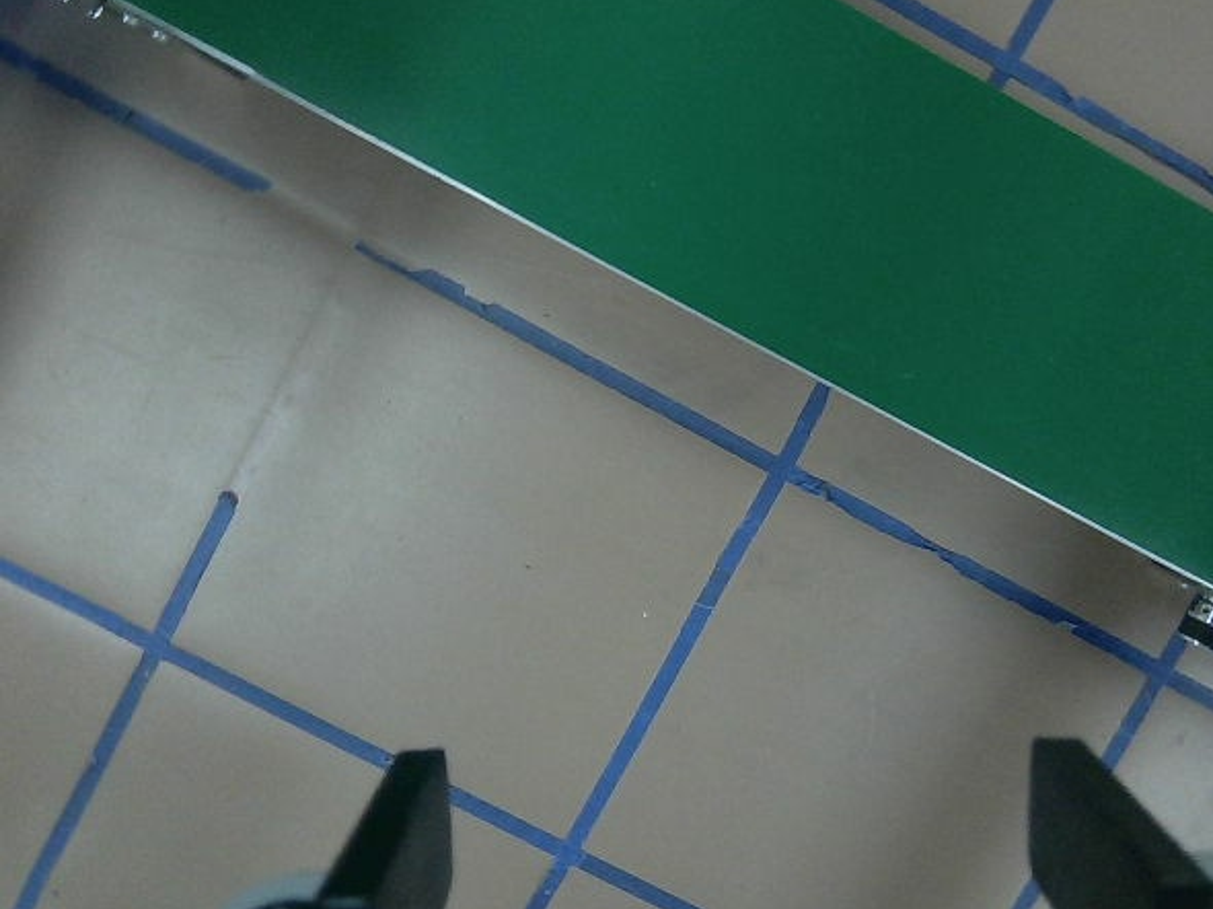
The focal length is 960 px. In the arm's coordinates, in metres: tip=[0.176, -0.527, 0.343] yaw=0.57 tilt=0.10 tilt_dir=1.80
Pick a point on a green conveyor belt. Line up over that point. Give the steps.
Green conveyor belt: pixel (654, 95)
Spot straight below the gripper: (666, 519)
Offset right in the image ~ -0.004 m
Offset up in the image ~ 0.195 m
Image right, in the arm's axes = (cos(yaw), sin(yaw)) = (cos(0.57), sin(0.57)) = (0.842, 0.540)
Image up, in the arm's axes = (-sin(yaw), cos(yaw)) = (-0.540, 0.842)
Move = offset right * image right + offset up * image up = -0.004 * (0.842, 0.540) + 0.195 * (-0.540, 0.842) = (-0.109, 0.162) m
Target = tip + move = (0.176, -0.527) + (-0.109, 0.162) = (0.067, -0.365) m
Length of the move = sqrt((-0.109)**2 + 0.162**2) = 0.195 m
Lined up already (within 0.02 m)? 0.195 >= 0.02, so no
